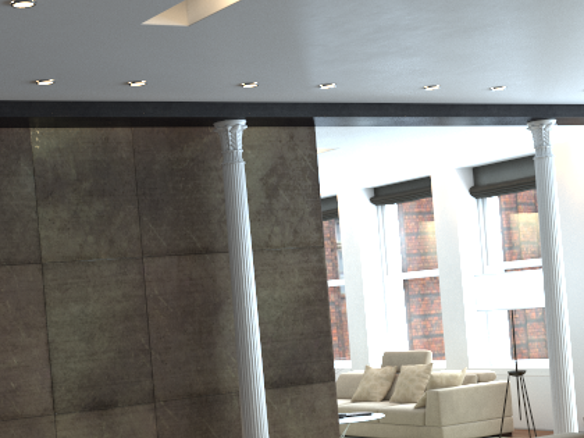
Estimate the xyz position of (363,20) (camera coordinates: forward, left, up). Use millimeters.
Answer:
(6402, -349, 992)

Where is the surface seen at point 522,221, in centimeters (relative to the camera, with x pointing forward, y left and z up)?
(1431, -256, -5)

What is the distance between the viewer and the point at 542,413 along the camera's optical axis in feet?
44.6

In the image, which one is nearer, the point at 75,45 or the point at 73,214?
the point at 75,45

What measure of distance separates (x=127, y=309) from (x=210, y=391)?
0.87 meters

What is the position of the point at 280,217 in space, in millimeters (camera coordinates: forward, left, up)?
(9109, 90, 7)

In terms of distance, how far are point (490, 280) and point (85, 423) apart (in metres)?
5.53

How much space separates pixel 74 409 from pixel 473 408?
6.00m

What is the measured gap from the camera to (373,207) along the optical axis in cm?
1631

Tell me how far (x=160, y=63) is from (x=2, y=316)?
2069 millimetres

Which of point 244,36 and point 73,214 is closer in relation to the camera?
point 244,36

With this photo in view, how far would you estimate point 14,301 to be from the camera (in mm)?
7874

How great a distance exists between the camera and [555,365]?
10.2 meters

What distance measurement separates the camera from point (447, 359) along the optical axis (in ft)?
48.6

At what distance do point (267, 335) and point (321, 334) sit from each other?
48cm

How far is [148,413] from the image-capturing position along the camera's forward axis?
8330 mm

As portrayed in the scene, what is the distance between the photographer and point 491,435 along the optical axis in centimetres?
1332

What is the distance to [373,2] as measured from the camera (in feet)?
19.8

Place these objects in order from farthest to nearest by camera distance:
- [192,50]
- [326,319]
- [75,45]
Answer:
[326,319]
[192,50]
[75,45]

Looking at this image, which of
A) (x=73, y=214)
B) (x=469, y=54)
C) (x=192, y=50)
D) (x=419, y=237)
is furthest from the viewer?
(x=419, y=237)

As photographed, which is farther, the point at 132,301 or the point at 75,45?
the point at 132,301

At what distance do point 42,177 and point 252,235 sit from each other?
1.67m

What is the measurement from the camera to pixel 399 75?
8.13 metres
